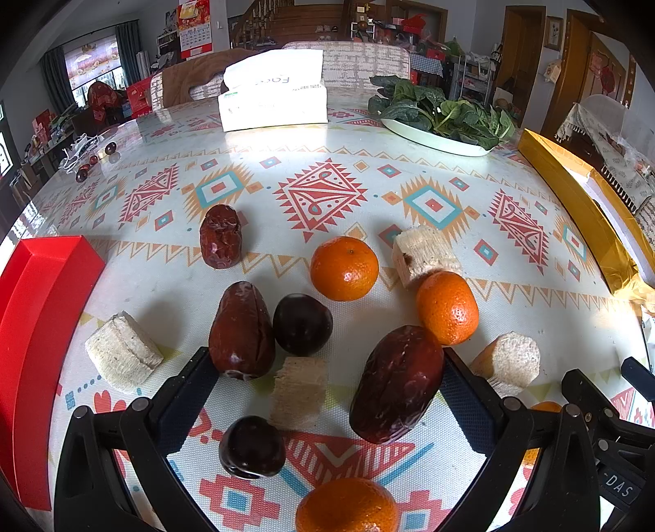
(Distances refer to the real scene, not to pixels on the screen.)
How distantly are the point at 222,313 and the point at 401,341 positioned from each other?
74 mm

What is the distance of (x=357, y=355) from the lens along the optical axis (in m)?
0.116

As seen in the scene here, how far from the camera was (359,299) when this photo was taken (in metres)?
0.133

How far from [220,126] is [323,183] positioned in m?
0.240

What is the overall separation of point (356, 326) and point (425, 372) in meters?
0.048

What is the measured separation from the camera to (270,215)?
17.4 cm

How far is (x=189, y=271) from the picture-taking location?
14.5cm

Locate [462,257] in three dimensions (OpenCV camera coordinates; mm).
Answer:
(92, -13, 153)

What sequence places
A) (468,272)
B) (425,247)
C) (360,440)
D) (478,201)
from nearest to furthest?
1. (360,440)
2. (425,247)
3. (468,272)
4. (478,201)

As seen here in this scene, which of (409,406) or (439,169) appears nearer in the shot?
(409,406)

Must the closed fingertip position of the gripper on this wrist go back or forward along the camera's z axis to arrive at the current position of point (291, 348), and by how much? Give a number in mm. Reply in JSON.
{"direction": "back", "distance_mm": 32}

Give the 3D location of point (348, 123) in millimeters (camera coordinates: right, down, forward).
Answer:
(29, -201, 288)

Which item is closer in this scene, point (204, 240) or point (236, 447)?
point (236, 447)

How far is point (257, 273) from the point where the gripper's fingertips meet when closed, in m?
0.055

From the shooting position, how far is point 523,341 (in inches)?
3.26

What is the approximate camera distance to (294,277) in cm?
14.2

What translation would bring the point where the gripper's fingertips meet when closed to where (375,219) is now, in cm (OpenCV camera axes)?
(3.4, -7.4, 4.2)

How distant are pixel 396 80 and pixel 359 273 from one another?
0.342m

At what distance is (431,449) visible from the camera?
87 millimetres

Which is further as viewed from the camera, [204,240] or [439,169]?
[439,169]

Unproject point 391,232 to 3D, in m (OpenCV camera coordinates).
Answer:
(0.044, -0.030, 0.165)

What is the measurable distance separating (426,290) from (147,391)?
15.0 cm

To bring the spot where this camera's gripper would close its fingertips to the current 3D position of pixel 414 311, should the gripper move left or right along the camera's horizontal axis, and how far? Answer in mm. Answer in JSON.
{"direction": "right", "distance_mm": 48}

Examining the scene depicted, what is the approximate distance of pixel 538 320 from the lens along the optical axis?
122mm

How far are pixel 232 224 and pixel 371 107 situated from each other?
272mm

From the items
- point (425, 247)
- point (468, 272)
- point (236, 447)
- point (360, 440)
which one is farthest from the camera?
point (468, 272)

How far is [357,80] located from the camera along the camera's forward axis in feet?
1.977
